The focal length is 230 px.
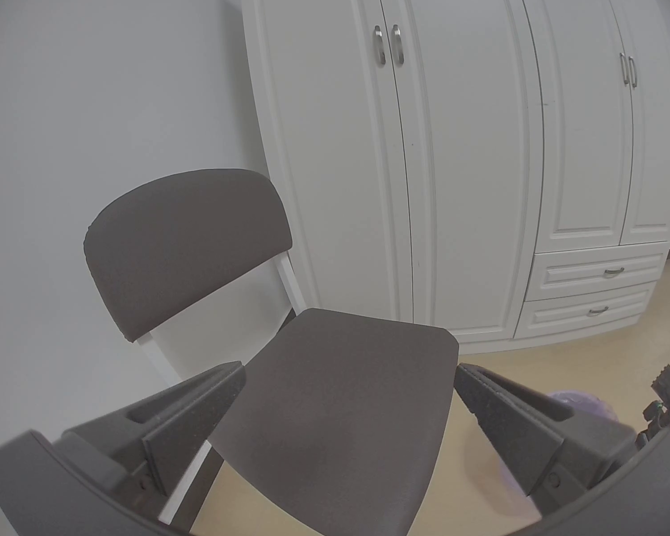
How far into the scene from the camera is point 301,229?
0.720 metres

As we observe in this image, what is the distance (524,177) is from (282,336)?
74.6 centimetres

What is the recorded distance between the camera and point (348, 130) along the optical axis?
55.0 centimetres

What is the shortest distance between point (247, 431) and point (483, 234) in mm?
724

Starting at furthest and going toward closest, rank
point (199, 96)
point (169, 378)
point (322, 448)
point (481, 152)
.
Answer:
1. point (199, 96)
2. point (481, 152)
3. point (169, 378)
4. point (322, 448)

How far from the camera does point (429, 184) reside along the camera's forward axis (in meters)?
0.571

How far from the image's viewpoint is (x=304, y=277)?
0.802 m

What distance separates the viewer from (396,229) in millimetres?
652

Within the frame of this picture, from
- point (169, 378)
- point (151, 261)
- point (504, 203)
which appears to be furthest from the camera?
point (504, 203)

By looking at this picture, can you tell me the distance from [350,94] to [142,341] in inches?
27.07

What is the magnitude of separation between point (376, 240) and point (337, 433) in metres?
0.520

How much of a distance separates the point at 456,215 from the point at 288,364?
56.6 cm

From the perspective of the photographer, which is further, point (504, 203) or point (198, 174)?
point (504, 203)

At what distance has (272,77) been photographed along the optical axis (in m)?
0.519

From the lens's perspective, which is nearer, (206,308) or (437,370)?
(437,370)

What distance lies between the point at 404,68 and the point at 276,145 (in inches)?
15.94

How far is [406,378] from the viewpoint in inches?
13.56

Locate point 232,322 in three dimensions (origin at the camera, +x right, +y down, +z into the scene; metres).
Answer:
(-0.365, 0.195, 0.789)

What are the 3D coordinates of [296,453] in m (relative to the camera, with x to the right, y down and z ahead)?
(-0.055, 0.249, 0.264)

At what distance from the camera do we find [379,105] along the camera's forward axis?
502mm

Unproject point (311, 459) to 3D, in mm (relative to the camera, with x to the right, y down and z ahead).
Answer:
(-33, 250, 253)

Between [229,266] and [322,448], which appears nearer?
[322,448]

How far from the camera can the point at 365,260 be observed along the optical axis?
72.3 centimetres
